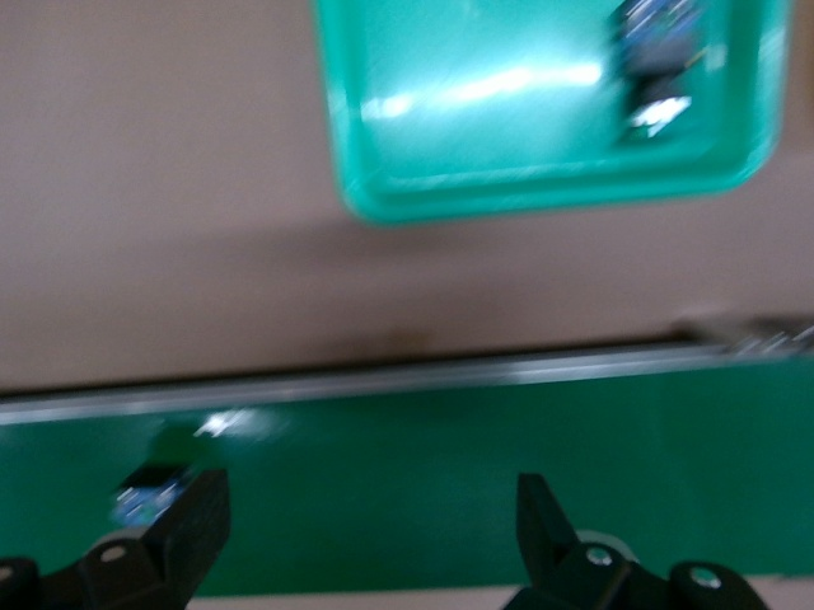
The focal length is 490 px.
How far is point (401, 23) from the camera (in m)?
0.296
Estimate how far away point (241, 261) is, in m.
0.344
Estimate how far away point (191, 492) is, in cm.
13.2
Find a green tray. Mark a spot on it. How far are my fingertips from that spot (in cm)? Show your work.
Where the fingertips would meet: at (377, 486), depth: about 16.4 cm
Green tray: at (473, 107), depth: about 30.6 cm
Ahead = object depth - fingertip depth = 30.6 - 16.4 = 14.2 cm
Right of the fingertips: about 5.0 cm
Down from the fingertips: about -18.4 cm
Total distance = sqrt(ahead^2 + right^2 + down^2) = sqrt(14.2^2 + 5.0^2 + (-18.4)^2) = 23.8 cm
